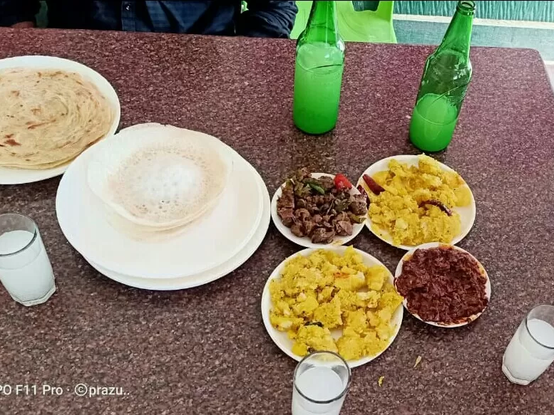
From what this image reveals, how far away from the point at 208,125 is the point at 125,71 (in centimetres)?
30

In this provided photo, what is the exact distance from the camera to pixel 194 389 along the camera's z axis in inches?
35.0

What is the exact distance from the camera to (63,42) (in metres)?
1.51

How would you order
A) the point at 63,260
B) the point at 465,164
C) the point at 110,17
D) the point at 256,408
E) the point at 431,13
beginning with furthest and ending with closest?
the point at 431,13
the point at 110,17
the point at 465,164
the point at 63,260
the point at 256,408

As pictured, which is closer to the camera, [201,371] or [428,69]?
[201,371]

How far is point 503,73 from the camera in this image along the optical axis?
1.49 metres

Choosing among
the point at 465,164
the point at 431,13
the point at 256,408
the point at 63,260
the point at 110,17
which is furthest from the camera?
the point at 431,13

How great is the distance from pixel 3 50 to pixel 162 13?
1.48 ft

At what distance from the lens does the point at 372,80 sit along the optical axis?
57.0 inches

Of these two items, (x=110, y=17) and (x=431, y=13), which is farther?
(x=431, y=13)

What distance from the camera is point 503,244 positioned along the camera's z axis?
43.3 inches

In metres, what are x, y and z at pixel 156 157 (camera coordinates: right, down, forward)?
(-0.24, -0.10, 1.11)

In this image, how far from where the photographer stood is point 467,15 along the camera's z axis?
1087 mm

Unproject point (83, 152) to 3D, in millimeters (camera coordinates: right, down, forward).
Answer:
(-390, -111, 1149)

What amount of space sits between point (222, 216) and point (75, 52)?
0.73 m

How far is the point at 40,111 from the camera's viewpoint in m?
1.24

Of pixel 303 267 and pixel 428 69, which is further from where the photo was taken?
pixel 428 69

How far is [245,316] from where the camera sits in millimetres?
980

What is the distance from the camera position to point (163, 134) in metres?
1.14

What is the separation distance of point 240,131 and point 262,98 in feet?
0.42

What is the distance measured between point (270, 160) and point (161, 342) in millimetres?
479

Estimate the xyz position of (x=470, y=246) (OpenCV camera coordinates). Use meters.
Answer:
(0.38, 0.08, 1.10)

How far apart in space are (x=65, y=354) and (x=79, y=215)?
0.25 m
